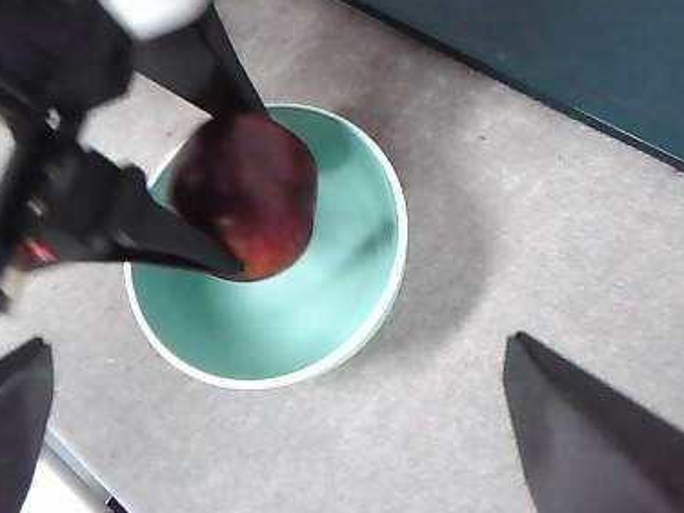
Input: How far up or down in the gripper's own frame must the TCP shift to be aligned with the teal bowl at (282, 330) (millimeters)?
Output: 126mm down
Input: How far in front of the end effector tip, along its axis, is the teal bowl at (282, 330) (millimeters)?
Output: about 206mm
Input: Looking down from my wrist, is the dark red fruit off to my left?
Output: yes
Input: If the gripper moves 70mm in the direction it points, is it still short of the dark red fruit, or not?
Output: yes
